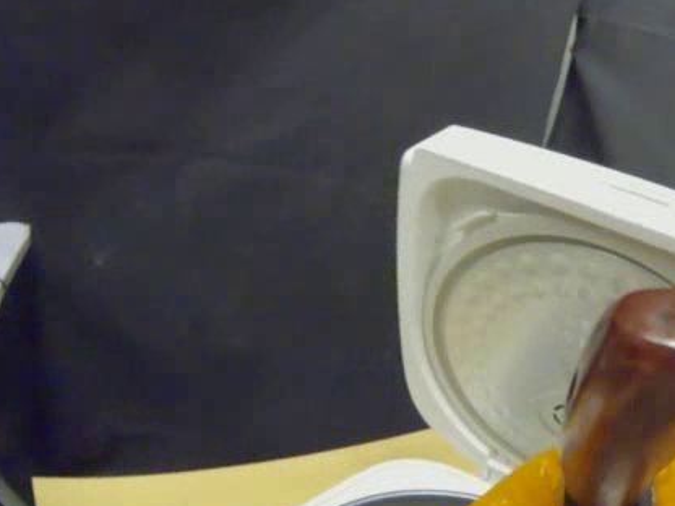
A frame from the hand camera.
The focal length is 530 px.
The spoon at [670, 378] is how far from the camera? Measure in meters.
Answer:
0.061 meters
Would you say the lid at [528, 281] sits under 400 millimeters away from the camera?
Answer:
yep
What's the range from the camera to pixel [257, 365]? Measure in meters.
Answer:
1.228 meters
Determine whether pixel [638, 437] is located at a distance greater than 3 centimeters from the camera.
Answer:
yep
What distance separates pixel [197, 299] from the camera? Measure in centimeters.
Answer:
111.2 centimeters
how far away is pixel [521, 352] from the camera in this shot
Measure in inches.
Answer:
9.6 inches
